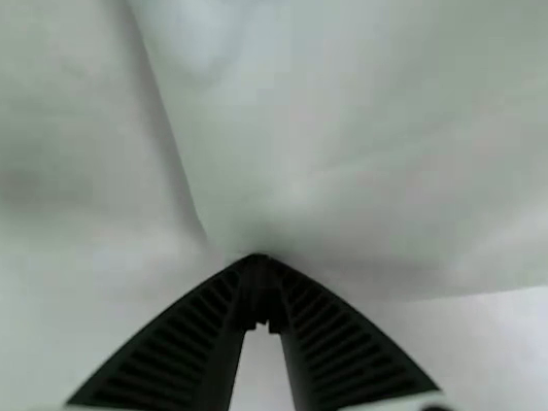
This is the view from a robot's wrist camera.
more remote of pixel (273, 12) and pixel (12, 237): pixel (12, 237)
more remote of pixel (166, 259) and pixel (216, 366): pixel (166, 259)
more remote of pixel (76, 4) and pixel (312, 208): pixel (312, 208)
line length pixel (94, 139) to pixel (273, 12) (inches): 2.3
